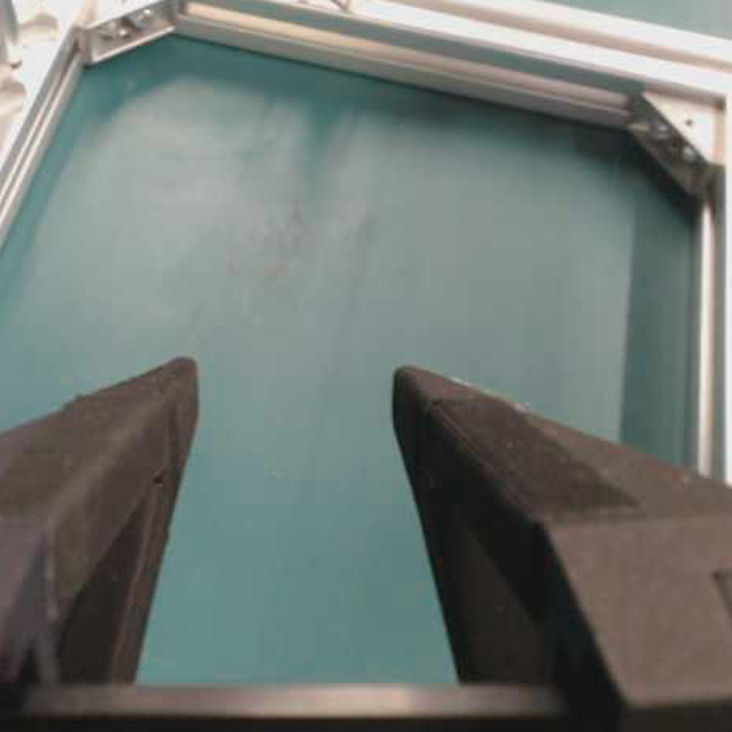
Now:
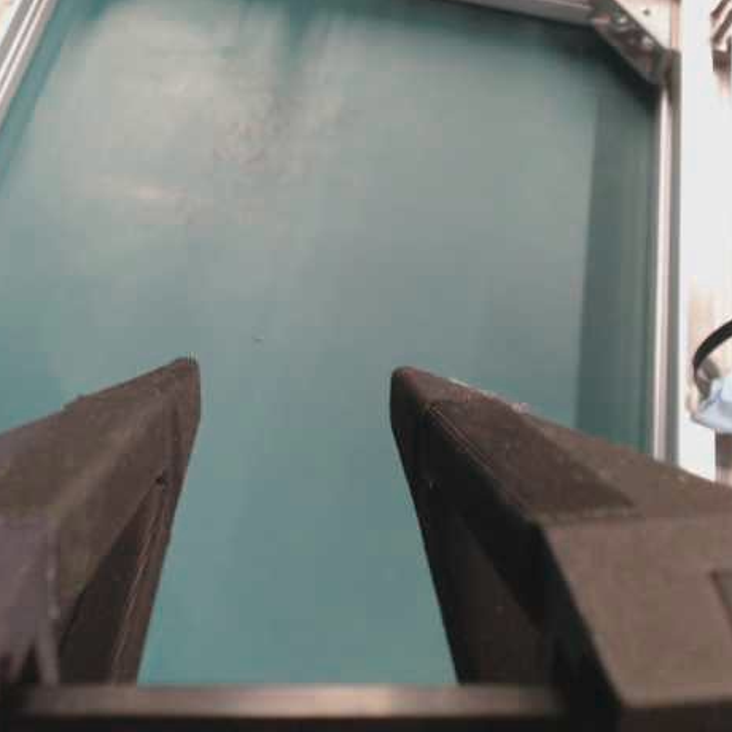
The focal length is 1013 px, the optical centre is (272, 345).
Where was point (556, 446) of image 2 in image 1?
on the gripper
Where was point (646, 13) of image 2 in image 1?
[688, 123]
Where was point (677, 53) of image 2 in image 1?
[721, 167]
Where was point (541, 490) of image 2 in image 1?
on the gripper
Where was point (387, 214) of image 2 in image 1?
[413, 337]
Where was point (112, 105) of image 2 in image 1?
[124, 215]
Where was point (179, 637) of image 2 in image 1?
out of view
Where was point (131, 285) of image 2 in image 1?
hidden
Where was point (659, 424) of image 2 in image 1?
hidden
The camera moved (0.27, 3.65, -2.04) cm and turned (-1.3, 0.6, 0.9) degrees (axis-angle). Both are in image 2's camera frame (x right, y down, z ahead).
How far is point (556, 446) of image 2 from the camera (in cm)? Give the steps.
Same point in image 1: it moves with the camera, so can't triangulate
Depth by eye: about 9.7 cm
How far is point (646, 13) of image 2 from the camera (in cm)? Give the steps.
Same point in image 1: (688, 123)
Lens distortion: small
Without the rotation = (688, 123) rotated by (1.3, -0.6, -0.9) degrees = (674, 93)
Disparity in y = 93 - 13 = 80 px
Pixels from centre = 93 - 345 = -252 px
Depth = (focal length * move down - pixels from centre * move ahead) / disparity = (1013 * 3.65 - (-252) * (-2.04)) / 80 = (3697.45 - 514.08) / 80 = 3183.37 / 80 = 39.8 cm
